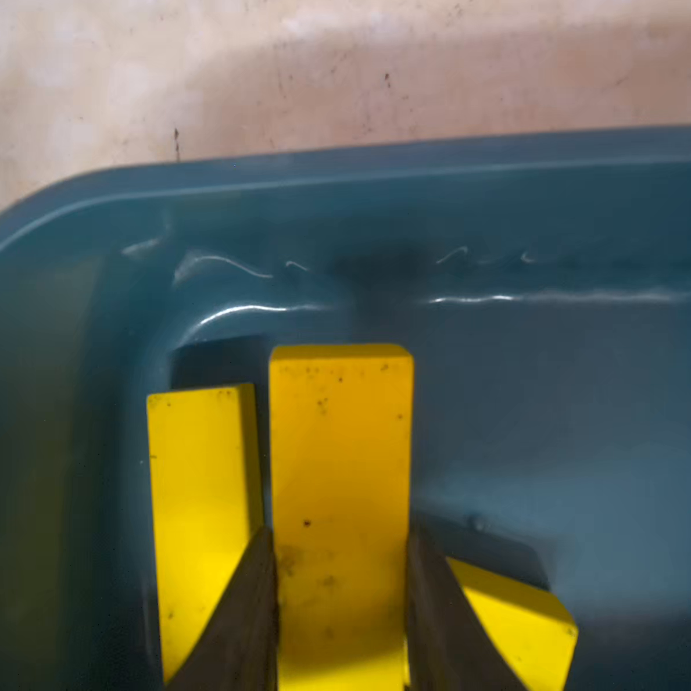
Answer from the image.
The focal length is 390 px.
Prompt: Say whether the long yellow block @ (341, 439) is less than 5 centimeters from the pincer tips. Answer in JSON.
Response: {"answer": true}

